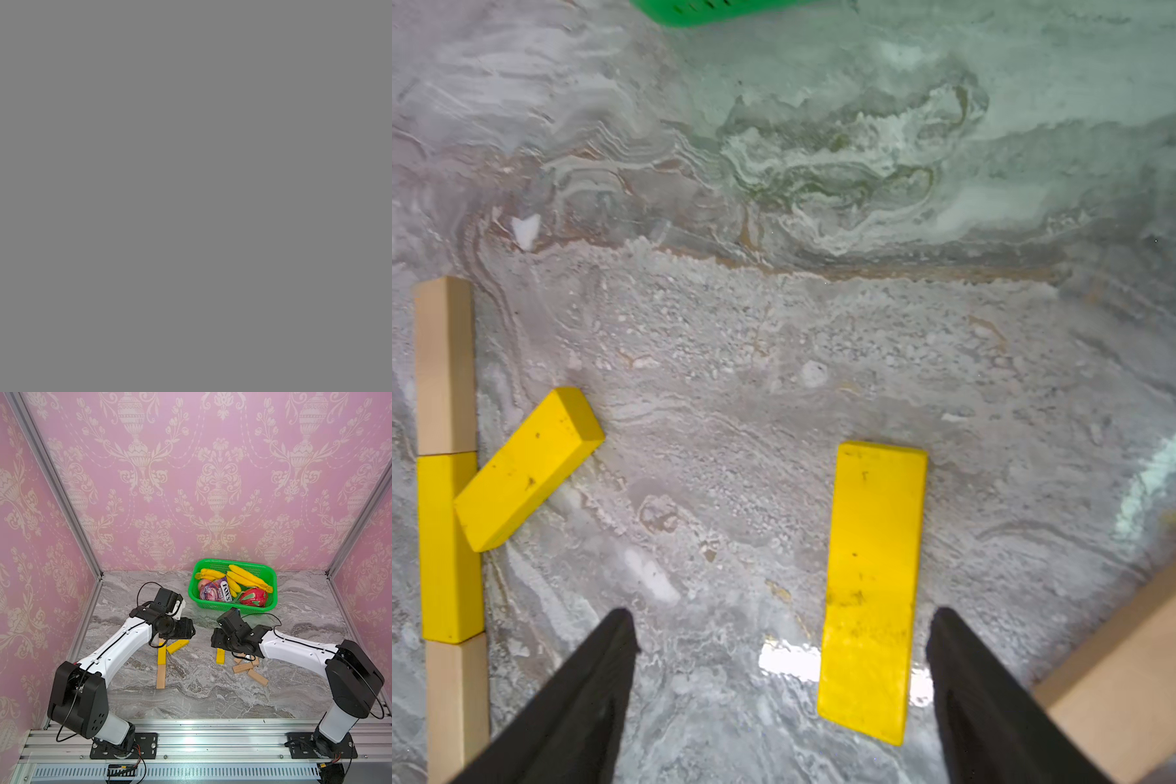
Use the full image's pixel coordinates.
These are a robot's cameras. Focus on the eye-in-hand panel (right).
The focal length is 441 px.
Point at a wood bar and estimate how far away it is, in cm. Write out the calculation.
Pixel: (444, 367)
Opposite edges: (414, 367), (474, 365)
Apparent span = √((474 - 414)² + (367 - 365)²) = 60 px
True span ≈ 3.3 cm
Depth = focal length × true span / apparent span = 441 × 3.3 / 60 = 24.3 cm
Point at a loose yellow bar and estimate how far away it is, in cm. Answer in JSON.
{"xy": [871, 582], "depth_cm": 15.1}
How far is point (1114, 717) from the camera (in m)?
0.123
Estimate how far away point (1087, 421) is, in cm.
13.9
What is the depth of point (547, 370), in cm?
22.7
